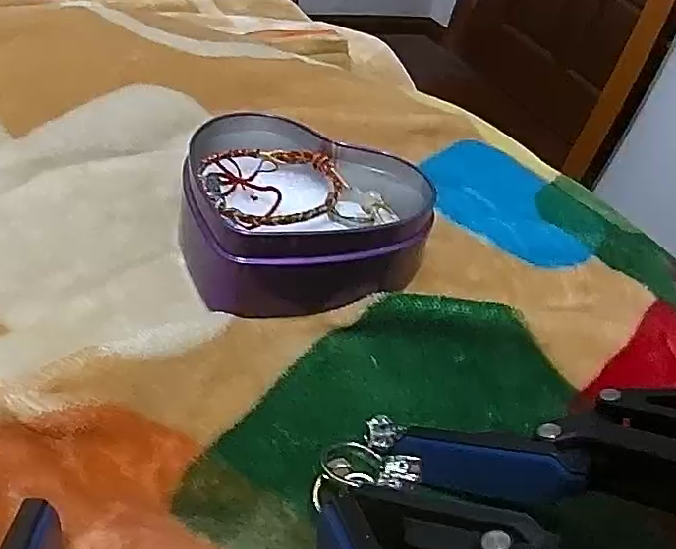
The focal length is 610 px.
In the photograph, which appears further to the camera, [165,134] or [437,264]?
[165,134]

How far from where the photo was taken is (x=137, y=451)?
0.157m

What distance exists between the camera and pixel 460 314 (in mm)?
222

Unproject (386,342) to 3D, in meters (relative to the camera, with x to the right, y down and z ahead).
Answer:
(0.018, 0.024, 0.215)

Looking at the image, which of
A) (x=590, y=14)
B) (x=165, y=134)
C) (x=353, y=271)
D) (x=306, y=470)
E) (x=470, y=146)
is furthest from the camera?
(x=590, y=14)

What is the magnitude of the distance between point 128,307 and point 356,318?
80 millimetres

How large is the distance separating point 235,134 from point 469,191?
129 millimetres

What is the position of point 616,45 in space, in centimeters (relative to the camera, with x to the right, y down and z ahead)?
(91.1, -73.0, 167.4)

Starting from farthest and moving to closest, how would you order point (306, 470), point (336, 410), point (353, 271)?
point (353, 271)
point (336, 410)
point (306, 470)

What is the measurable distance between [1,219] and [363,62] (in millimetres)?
436

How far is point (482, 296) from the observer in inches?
9.77

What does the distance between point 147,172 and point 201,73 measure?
0.090 meters

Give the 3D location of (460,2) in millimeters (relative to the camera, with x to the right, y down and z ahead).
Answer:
(509, -1030, 2115)

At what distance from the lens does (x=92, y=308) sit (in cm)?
19.3

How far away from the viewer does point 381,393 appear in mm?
198

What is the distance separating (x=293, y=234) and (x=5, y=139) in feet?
0.492

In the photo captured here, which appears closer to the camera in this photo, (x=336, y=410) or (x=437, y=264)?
(x=336, y=410)

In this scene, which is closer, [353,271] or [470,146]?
[353,271]

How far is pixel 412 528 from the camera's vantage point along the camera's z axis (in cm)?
14.0

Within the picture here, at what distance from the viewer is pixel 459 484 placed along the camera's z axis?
170 mm

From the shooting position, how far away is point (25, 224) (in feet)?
0.698

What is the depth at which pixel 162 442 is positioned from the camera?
0.529ft

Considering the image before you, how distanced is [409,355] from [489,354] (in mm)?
33
